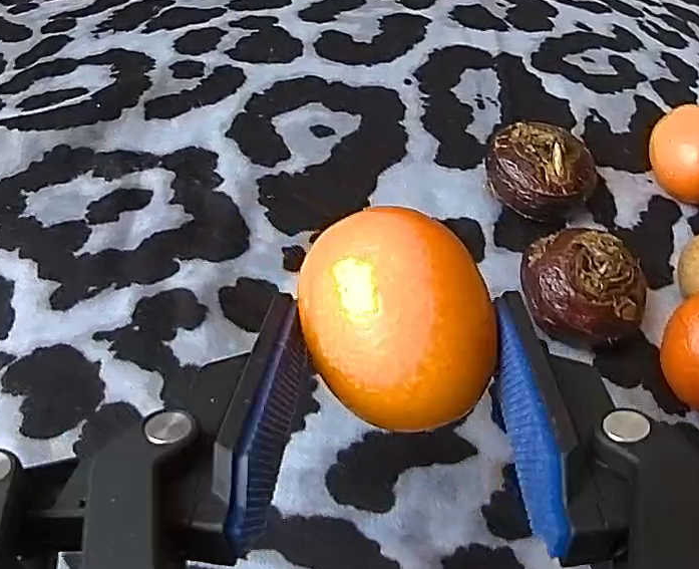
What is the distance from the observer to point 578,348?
0.597ft

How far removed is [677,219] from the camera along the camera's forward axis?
0.707ft

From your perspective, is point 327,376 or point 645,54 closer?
point 327,376

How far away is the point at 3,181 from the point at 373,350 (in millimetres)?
174

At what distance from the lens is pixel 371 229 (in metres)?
0.111

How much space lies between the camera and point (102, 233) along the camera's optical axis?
0.649ft

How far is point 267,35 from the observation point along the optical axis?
26.6 cm

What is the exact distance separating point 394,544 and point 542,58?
0.725 ft

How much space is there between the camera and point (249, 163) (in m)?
0.222

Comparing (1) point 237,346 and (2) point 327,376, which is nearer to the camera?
(2) point 327,376

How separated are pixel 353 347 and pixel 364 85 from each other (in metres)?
0.170

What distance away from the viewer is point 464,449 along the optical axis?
16.2 cm

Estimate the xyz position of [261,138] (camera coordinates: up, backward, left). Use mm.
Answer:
(55, -229, 34)

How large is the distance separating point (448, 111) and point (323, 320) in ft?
0.523

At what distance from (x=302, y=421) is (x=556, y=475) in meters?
0.101

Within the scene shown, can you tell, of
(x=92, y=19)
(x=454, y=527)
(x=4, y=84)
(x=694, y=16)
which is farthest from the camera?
(x=694, y=16)

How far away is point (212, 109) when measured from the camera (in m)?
0.237

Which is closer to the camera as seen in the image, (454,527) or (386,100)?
(454,527)

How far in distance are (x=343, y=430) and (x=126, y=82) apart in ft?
0.557

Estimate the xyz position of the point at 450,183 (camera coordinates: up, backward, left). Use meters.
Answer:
(0.037, -0.222, -0.037)

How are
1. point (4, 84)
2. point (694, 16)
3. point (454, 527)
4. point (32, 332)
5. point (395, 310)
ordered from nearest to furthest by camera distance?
1. point (395, 310)
2. point (454, 527)
3. point (32, 332)
4. point (4, 84)
5. point (694, 16)

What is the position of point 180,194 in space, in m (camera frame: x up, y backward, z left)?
(0.030, -0.212, 0.060)

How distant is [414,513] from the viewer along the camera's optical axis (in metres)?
0.151
